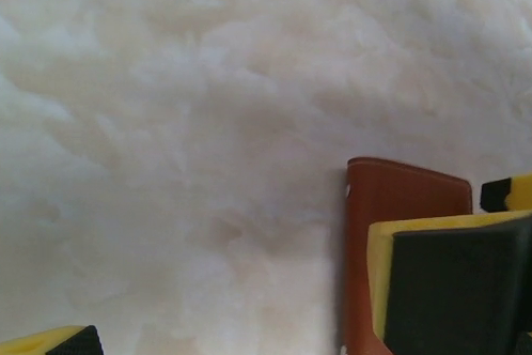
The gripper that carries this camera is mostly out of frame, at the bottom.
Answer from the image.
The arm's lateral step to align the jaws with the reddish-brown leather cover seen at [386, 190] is 3.8 cm right.
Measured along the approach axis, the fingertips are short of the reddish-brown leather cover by 11.2 cm.
